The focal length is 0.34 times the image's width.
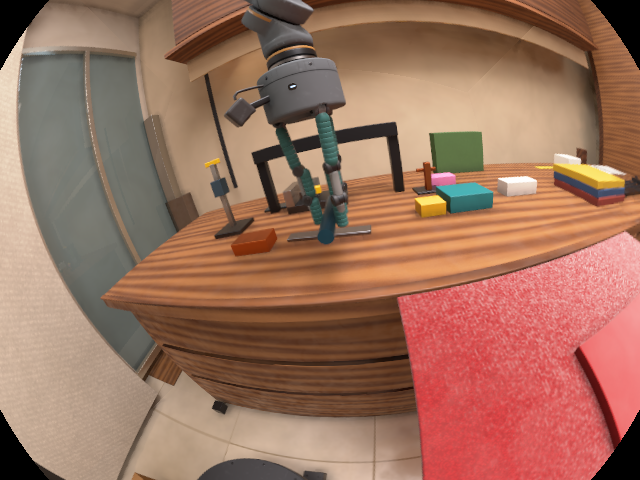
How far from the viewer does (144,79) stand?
100.5 centimetres

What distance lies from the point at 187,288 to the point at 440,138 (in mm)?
893

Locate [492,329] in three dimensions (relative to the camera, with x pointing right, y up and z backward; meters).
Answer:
(0.169, -0.088, -0.154)

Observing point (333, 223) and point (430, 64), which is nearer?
point (333, 223)

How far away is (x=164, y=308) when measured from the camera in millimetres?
355

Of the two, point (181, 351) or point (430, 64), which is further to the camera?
point (430, 64)

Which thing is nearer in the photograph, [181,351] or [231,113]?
[231,113]

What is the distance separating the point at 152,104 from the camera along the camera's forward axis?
1.12 m

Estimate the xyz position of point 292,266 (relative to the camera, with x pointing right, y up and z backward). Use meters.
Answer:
(-0.048, -0.046, -0.377)

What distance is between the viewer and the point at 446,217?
40.7cm

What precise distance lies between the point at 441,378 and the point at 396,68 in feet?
4.58

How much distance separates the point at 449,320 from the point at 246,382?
63.2cm

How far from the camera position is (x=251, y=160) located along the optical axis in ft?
4.24

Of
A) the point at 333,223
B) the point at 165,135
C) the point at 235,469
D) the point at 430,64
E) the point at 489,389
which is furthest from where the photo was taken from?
the point at 165,135

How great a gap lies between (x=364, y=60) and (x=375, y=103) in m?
0.28

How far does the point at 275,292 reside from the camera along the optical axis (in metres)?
0.32

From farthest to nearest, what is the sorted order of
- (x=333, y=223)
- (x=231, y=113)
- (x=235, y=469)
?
(x=235, y=469), (x=333, y=223), (x=231, y=113)

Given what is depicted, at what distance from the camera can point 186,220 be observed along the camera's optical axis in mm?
1444

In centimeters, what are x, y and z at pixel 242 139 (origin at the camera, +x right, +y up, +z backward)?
(-49.4, 64.0, -123.0)

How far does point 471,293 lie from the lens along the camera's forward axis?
8.05 inches

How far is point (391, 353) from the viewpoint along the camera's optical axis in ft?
1.29

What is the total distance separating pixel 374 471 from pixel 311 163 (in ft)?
5.04

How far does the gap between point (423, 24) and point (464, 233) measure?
139.1 centimetres
